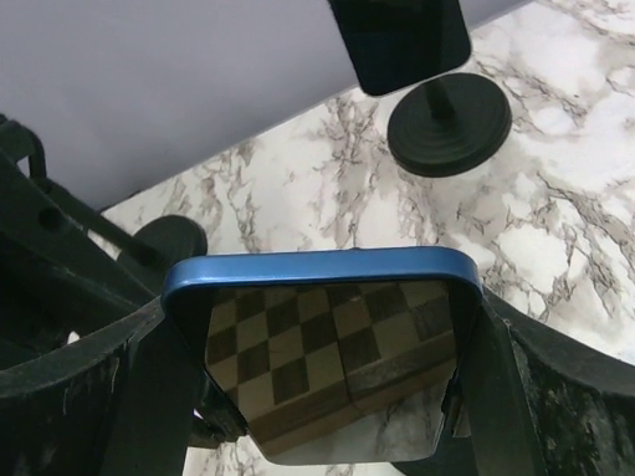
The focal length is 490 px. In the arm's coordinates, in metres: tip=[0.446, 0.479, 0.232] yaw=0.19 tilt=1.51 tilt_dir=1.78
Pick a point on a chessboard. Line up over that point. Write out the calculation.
Chessboard: pixel (308, 358)
Going straight down, the gripper lands at: (467, 435)
Offset right in the picture ≈ -0.002 m
Offset up in the picture ≈ -0.026 m (measured in the arm's xy plane; from this camera angle, the point appears above the landing spot)
Picture right, in the arm's axes = (cos(yaw), sin(yaw)) = (cos(0.19), sin(0.19)) = (0.982, 0.189)
Picture up, in the arm's axes = (-sin(yaw), cos(yaw)) = (-0.189, 0.982)
Move = offset right * picture right + offset up * picture up = -0.002 * (0.982, 0.189) + (-0.026) * (-0.189, 0.982) = (0.003, -0.026) m
New position = tip + move = (0.446, 0.479) + (0.003, -0.026) = (0.449, 0.453) m
Length of the move = sqrt(0.003^2 + (-0.026)^2) = 0.026 m
Lined up before moving (within 0.02 m)? 0.026 >= 0.02, so no
